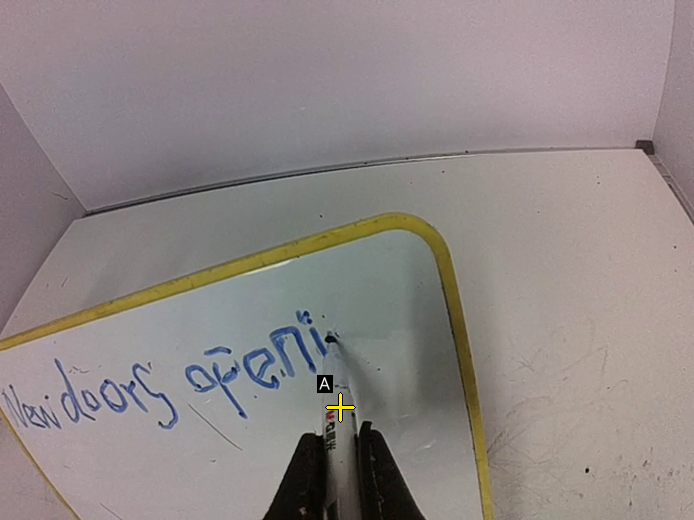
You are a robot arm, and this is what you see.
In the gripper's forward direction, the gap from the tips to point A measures 1.0 cm.
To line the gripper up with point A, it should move 0.2 cm left and 0.7 cm up.
